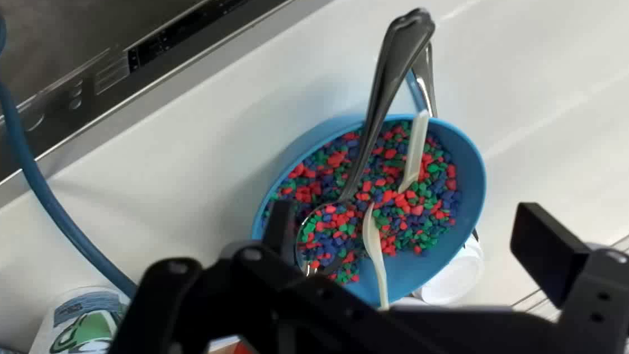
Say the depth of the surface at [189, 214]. around 30.9 cm
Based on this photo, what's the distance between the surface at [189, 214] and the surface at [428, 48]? around 21.0 cm
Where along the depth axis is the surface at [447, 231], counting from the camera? around 37.0 cm
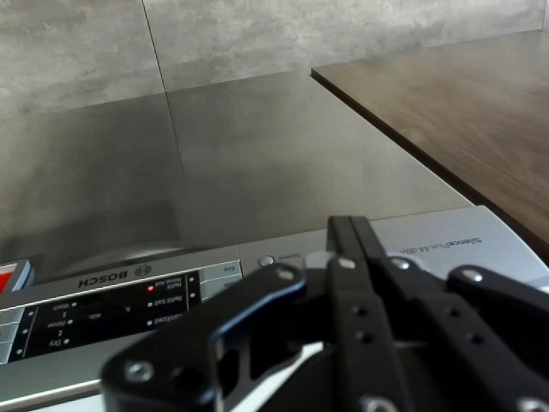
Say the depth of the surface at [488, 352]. around 8.4 cm
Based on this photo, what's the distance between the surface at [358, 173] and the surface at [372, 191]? around 4.5 cm
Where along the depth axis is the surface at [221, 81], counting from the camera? around 101.9 cm
